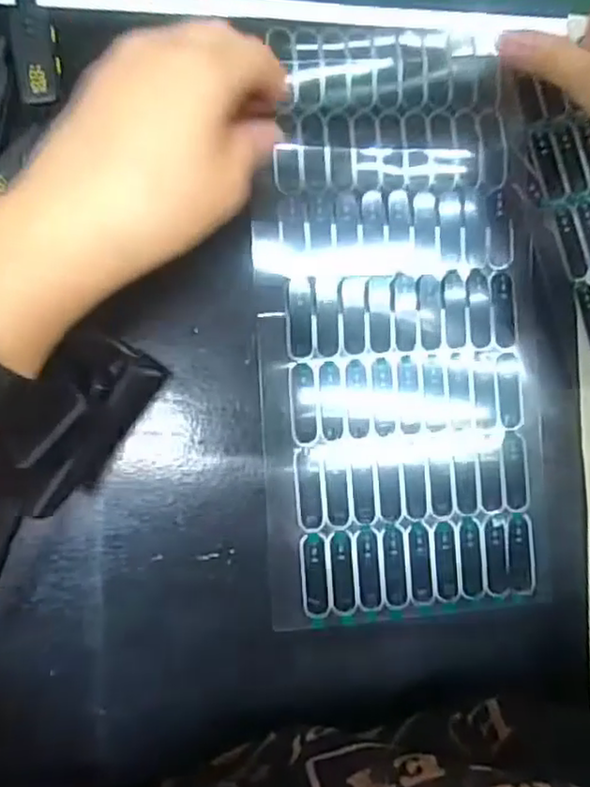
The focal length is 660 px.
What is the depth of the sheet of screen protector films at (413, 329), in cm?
32.8
